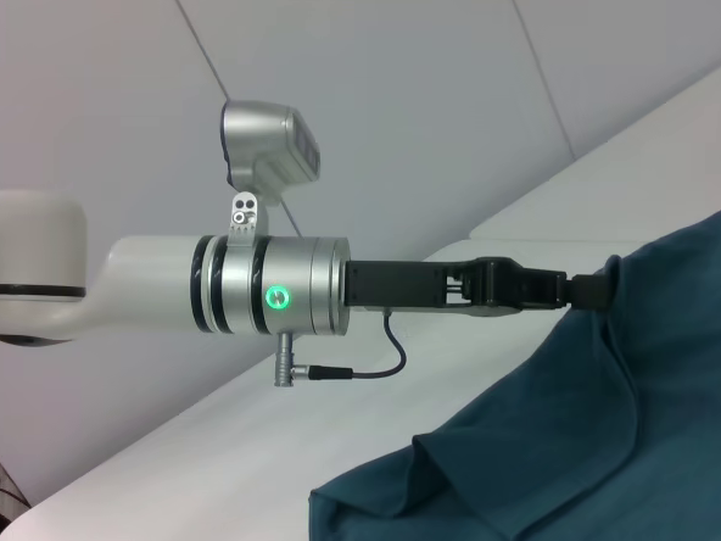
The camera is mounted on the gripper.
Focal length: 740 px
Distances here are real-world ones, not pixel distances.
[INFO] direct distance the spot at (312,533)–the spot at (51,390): 18.7 inches
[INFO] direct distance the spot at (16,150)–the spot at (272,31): 11.9 inches
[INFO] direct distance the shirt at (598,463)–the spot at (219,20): 25.2 inches
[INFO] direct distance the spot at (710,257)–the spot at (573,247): 6.5 inches
